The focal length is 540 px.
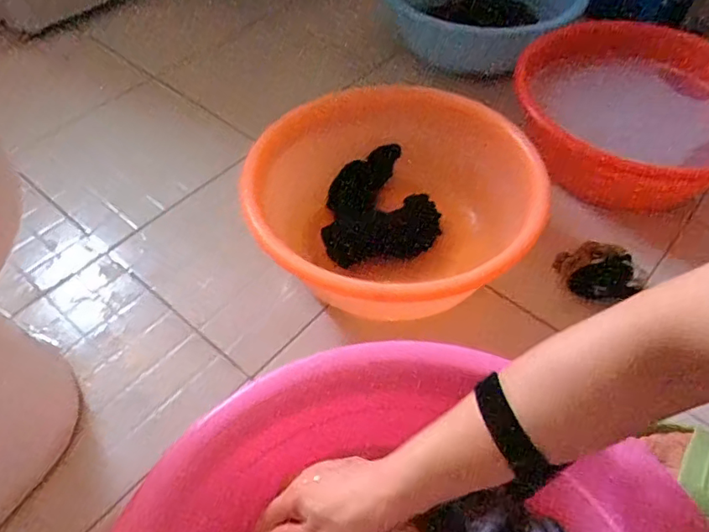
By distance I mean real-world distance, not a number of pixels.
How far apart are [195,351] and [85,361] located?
0.134 m

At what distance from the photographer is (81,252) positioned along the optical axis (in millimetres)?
780

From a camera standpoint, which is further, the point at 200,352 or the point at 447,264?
the point at 447,264

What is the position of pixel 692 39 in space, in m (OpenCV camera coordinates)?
(0.477, -0.320, 0.763)

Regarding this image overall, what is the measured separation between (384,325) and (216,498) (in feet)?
0.977

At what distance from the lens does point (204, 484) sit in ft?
1.575

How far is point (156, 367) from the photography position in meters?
0.665

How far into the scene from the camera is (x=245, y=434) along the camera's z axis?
483 millimetres

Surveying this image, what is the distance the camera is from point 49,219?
81.7cm

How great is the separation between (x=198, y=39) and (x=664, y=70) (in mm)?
740

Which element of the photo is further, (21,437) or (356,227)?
(356,227)

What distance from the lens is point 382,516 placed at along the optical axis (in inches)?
15.09

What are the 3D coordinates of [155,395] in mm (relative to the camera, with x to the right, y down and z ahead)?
(-238, 155, 647)

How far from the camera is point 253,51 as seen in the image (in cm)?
90.6

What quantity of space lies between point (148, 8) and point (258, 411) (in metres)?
0.760

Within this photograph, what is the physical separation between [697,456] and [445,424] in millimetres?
329

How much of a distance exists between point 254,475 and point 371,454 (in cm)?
10.7

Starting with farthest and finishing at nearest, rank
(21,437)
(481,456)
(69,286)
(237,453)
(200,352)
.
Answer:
(69,286) → (200,352) → (21,437) → (237,453) → (481,456)

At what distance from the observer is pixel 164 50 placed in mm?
962

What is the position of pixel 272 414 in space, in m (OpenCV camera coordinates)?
(-0.074, 0.134, 0.485)

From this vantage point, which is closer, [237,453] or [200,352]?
[237,453]

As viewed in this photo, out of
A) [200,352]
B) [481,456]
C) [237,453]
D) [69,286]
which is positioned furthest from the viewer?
[69,286]

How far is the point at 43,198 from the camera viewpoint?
83.6 centimetres
